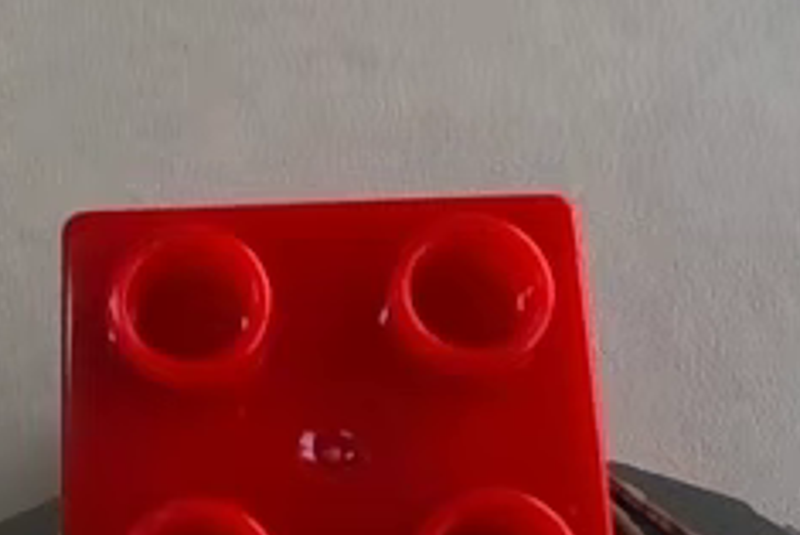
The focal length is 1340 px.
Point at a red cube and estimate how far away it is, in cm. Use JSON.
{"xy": [338, 519], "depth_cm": 7.7}
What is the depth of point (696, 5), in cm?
13.6
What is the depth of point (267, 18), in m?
0.134
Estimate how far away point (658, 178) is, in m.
0.129
